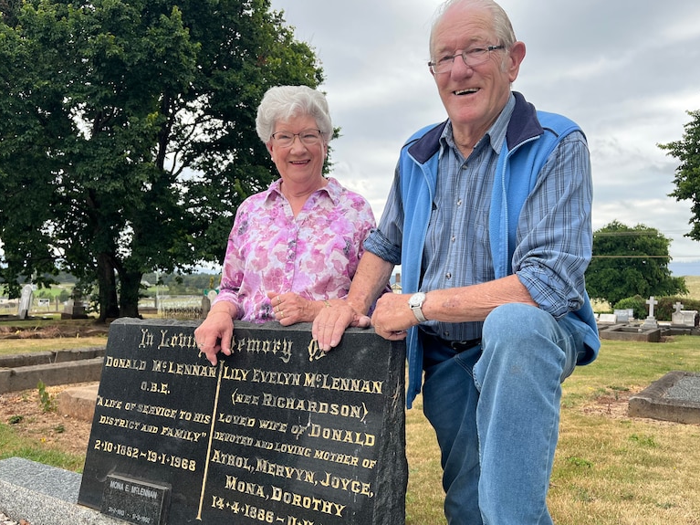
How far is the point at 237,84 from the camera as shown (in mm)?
18272

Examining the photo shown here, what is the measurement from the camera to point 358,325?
242 centimetres

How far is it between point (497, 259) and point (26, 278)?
23.8m

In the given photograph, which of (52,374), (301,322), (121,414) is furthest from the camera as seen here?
(52,374)

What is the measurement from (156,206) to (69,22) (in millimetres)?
5424

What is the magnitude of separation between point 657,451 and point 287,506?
13.4 feet

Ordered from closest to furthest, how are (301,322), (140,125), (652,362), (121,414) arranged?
(301,322) → (121,414) → (652,362) → (140,125)

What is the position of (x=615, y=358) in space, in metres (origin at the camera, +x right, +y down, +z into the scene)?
(5.98, 2.16, 13.16)

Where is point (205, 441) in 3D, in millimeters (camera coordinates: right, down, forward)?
(-665, 826, 2750)

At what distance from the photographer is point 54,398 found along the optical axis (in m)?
7.19

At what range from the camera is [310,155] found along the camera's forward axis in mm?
2891

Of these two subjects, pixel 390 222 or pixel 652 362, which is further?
pixel 652 362

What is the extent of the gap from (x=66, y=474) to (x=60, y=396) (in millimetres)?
3536

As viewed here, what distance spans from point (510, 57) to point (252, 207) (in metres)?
1.56

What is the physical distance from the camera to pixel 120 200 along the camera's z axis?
57.7ft

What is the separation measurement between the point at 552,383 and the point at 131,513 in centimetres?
217

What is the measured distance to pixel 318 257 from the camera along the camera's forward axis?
2.81 meters

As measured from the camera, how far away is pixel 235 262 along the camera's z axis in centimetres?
309

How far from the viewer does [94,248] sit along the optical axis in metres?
18.9

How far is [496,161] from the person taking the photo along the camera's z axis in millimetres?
2189

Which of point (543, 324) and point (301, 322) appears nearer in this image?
point (543, 324)

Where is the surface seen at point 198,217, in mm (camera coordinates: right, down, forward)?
(-4943, -1461, 19470)

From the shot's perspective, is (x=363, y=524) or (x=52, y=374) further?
(x=52, y=374)
